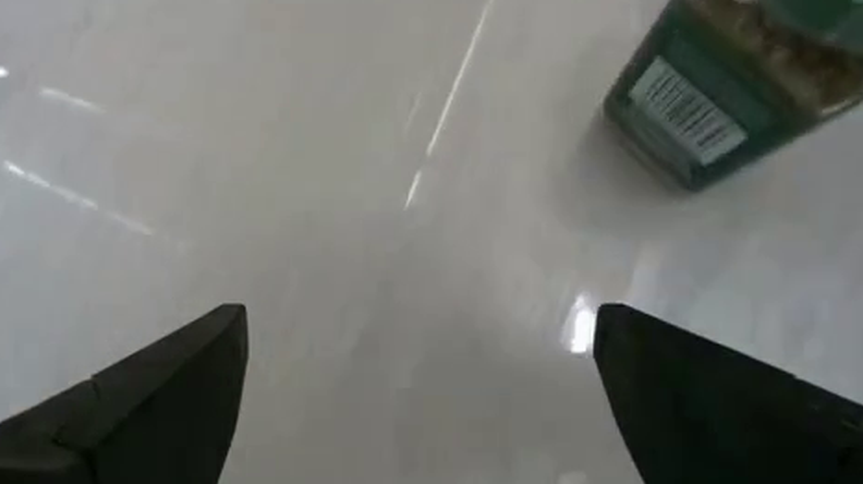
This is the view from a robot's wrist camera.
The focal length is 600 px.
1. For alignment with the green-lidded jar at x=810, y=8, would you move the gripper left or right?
right
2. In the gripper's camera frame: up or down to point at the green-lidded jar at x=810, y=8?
up
